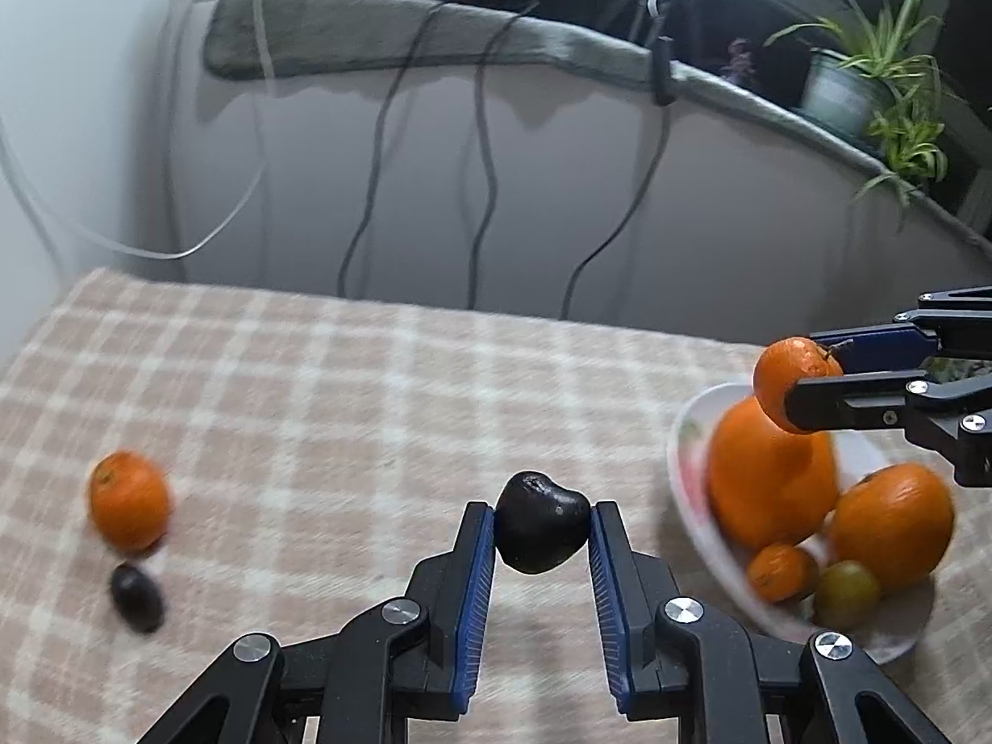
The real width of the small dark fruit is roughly 24 millimetres.
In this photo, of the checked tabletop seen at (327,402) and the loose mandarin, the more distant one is the checked tabletop.
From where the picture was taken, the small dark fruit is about 115 millimetres away.
